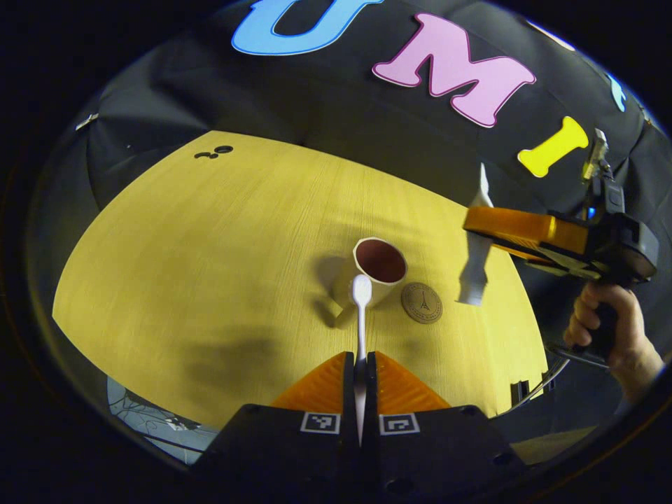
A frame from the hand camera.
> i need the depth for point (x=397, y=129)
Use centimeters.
It's about 52 centimeters away.
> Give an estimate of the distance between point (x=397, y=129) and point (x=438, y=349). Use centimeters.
About 61 centimeters.
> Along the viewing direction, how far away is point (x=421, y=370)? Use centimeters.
It's about 28 centimeters away.
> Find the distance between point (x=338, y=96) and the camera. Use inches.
Estimated at 17 inches.
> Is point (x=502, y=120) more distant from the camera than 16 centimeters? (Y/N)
Y
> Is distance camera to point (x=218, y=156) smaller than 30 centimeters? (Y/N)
N
